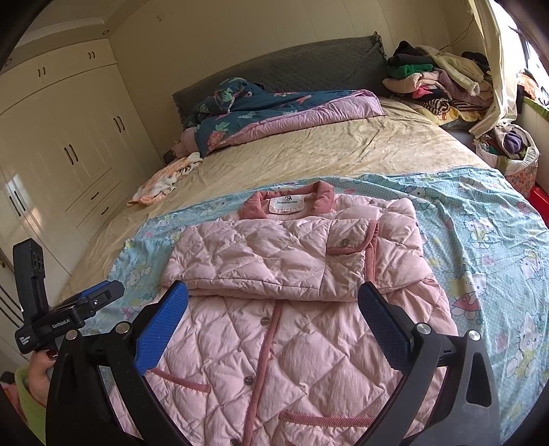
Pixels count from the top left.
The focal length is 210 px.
> Which sits in front relative to the camera, the surface at (x=438, y=123) or the surface at (x=369, y=312)?
[1] the surface at (x=438, y=123)
[2] the surface at (x=369, y=312)
2
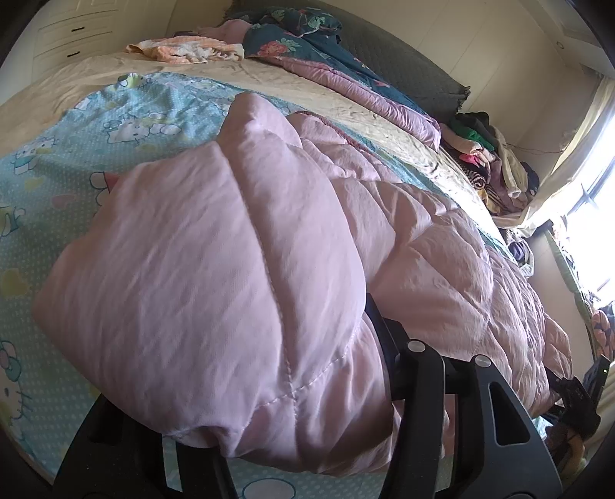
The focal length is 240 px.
> Which sits in front relative to the camera, the surface at (x=400, y=98) or the surface at (x=266, y=309)?
[1] the surface at (x=266, y=309)
[2] the surface at (x=400, y=98)
1
